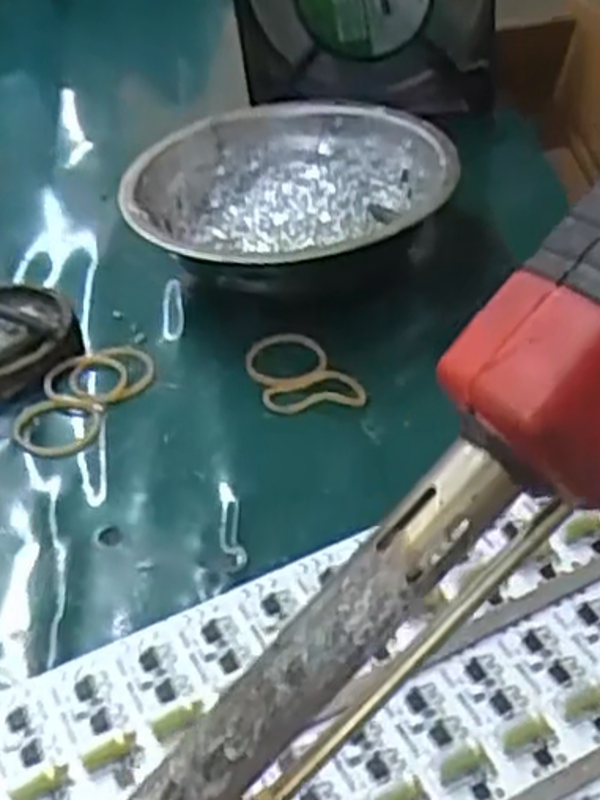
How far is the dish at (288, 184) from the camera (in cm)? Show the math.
Edges: (119, 184), (457, 184)
True size ≈ 13.8 cm
Size in pixels = 457 − 119 = 338 px
Focal length ≈ 1040 px
Distance from the camera = focal length × true size ÷ size in pixels = 1040 × 13.8 ÷ 338 = 42.5 cm
